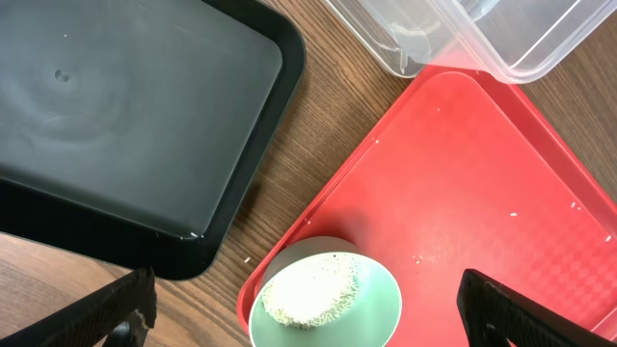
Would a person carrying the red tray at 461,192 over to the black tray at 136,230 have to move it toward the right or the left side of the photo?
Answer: Left
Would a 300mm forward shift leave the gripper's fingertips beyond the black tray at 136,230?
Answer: Yep
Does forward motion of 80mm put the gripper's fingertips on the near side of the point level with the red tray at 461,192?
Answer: Yep
